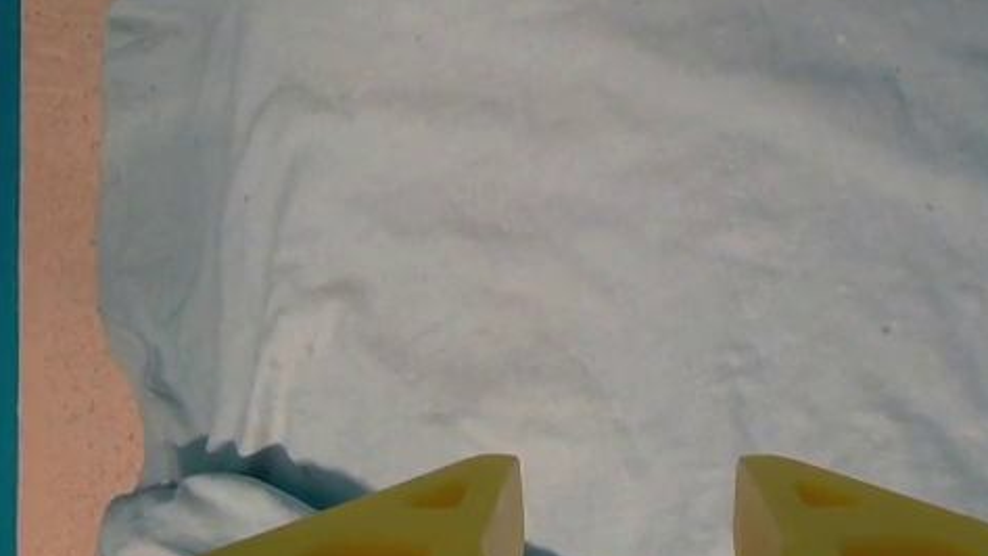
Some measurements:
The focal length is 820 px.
Question: Along the gripper's pointing direction, how far is the fingertip plane from the cloth at x=717, y=72? Answer in a sentence.
Answer: I'd say 17.9 cm.

Question: How far do the fingertips need to slide left or right to match up with the cloth at x=717, y=72? Tell me briefly.
Answer: Probably 3.0 cm to the right.

